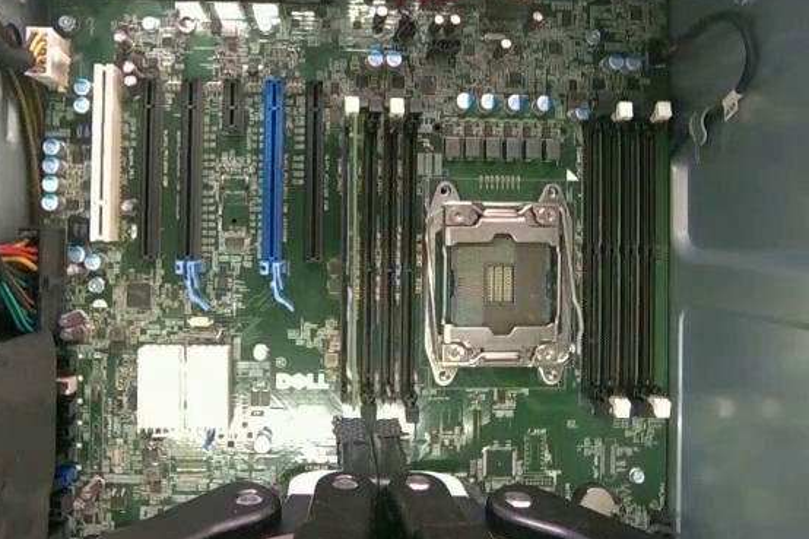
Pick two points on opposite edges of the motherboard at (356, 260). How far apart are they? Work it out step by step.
Actual size ≈ 30.4 cm
Endpoints: (70, 269), (666, 252)
Size in the image = sqrt((666 - 70)^2 + (269 - 252)^2) = 596 px
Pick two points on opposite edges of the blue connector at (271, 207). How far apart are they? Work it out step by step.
Actual size ≈ 10.8 cm
Endpoints: (266, 81), (276, 300)
Size in the image = sqrt((276 - 266)^2 + (300 - 81)^2) = 219 px
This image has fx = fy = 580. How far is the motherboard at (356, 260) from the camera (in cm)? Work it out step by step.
Distance = focal length * actual size / size in the image = 580 * 30.4 / 596 = 29.6 cm
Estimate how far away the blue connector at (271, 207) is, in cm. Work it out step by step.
Distance = focal length * actual size / size in the image = 580 * 10.8 / 219 = 28.6 cm
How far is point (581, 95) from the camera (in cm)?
30.2
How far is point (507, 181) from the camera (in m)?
0.299
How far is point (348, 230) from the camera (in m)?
0.294
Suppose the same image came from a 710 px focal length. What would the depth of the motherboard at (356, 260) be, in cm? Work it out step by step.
Distance = focal length * actual size / size in the image = 710 * 30.4 / 596 = 36.2 cm
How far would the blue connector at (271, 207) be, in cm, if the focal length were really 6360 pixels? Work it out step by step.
Distance = focal length * actual size / size in the image = 6360 * 10.8 / 219 = 313.6 cm
